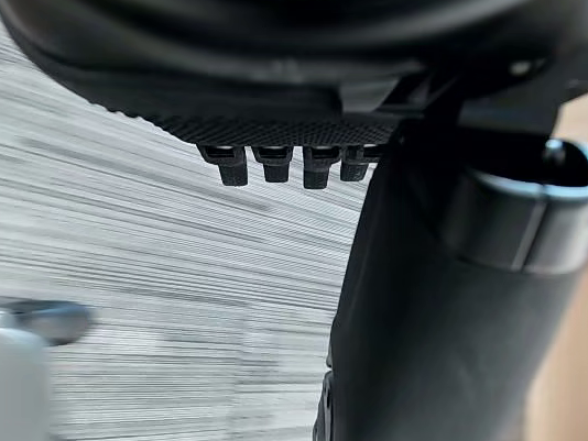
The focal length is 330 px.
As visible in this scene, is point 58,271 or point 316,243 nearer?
point 58,271

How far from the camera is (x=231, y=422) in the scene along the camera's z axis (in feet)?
1.990

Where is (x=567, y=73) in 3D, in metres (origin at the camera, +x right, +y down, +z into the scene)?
(0.038, -0.020, 0.047)

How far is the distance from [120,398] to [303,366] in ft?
1.149

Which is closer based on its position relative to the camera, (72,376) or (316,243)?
(72,376)

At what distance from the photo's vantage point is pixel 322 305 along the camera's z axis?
0.741 m

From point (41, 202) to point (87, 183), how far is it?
0.228 feet

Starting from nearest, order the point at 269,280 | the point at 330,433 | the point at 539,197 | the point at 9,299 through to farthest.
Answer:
1. the point at 539,197
2. the point at 330,433
3. the point at 9,299
4. the point at 269,280

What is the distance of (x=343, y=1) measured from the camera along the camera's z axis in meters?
0.040

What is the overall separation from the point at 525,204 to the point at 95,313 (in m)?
0.608

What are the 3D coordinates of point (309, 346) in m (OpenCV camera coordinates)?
(0.035, 0.278, 0.712)

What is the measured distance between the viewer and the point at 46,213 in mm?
504

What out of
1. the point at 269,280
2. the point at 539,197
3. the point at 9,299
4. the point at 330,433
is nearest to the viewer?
the point at 539,197

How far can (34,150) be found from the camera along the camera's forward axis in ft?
1.666

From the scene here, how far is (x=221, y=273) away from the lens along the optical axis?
63.3 cm

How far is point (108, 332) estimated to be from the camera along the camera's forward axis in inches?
20.68

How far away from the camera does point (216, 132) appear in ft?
0.251

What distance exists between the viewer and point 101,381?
51.2 cm

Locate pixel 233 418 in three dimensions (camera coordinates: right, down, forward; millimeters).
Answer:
(-114, 376, 609)

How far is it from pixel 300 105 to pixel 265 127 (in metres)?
0.017

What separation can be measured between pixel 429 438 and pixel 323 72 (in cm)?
6.1

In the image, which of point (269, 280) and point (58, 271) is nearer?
point (58, 271)

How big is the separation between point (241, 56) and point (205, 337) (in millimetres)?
626
